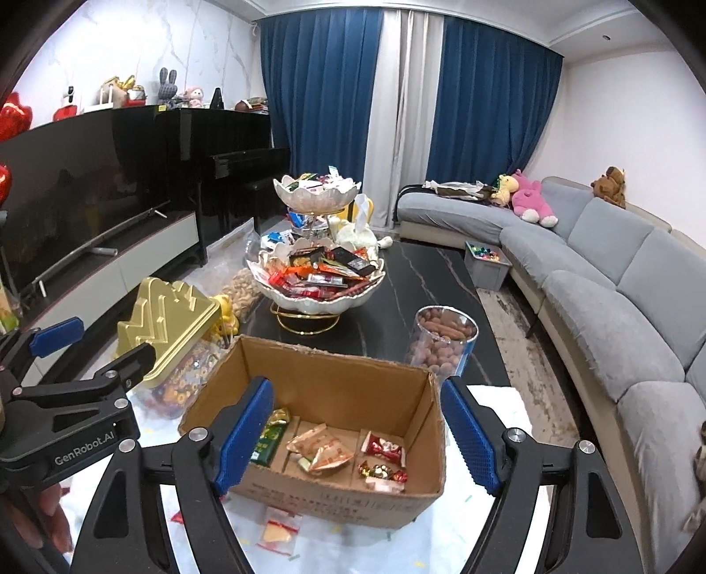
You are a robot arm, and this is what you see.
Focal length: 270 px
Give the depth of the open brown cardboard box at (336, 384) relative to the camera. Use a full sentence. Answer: The camera sees the open brown cardboard box at (336, 384) at a depth of 1.0 ft.
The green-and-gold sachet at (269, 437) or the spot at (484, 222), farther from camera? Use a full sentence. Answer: Out of the green-and-gold sachet at (269, 437) and the spot at (484, 222), the one further from the camera is the spot at (484, 222).
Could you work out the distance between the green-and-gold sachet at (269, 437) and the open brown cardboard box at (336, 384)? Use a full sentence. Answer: The estimated distance from the open brown cardboard box at (336, 384) to the green-and-gold sachet at (269, 437) is 0.4 ft.
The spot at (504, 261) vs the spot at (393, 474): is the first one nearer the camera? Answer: No.
